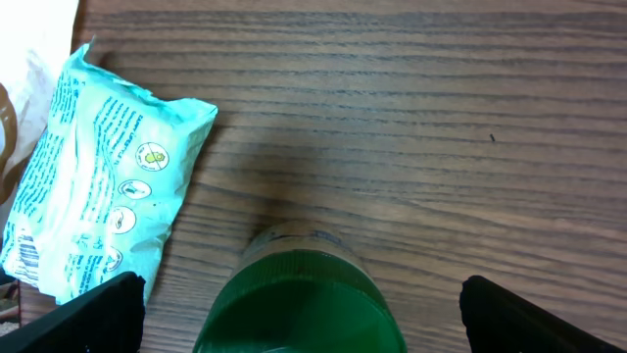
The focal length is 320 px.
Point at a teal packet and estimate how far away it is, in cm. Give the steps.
Pixel: (103, 187)
Opposite edges: (31, 158), (176, 211)
Size in the image = √((176 - 31)² + (211 - 158)²) = 154 px
Real size ≈ 6.9 cm
Depth = focal length × real size / size in the image = 320 × 6.9 / 154 = 14.3 cm
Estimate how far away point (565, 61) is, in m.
0.18
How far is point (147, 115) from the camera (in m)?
0.13
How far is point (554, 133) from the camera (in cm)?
17.7
